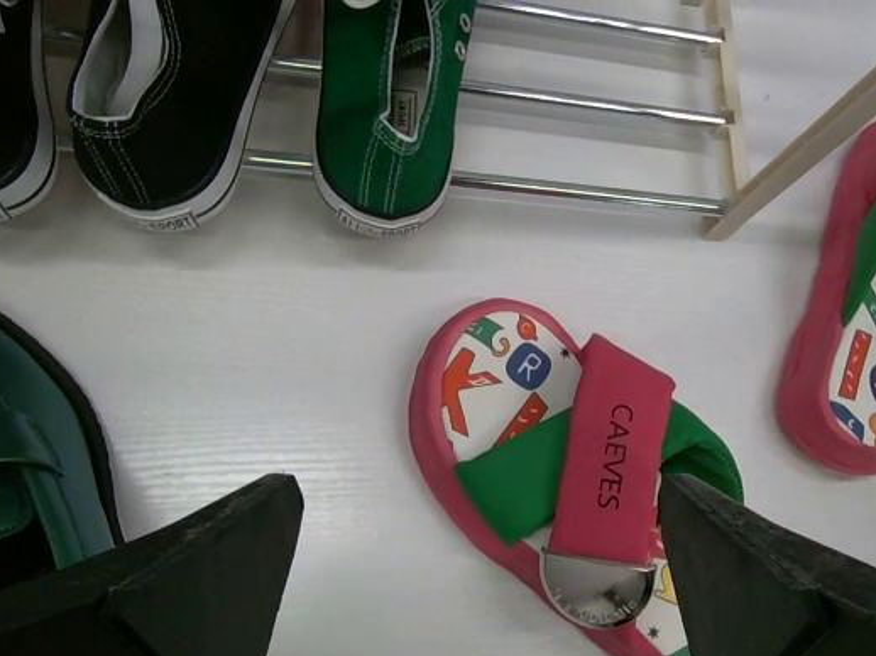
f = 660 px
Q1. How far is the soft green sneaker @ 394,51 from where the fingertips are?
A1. 24.3 centimetres

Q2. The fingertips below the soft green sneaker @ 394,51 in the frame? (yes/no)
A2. Yes

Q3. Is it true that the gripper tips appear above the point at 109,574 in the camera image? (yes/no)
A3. Yes

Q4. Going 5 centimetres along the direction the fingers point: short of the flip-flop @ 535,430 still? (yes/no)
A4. Yes

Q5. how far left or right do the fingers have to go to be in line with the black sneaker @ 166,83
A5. 12.3 centimetres left

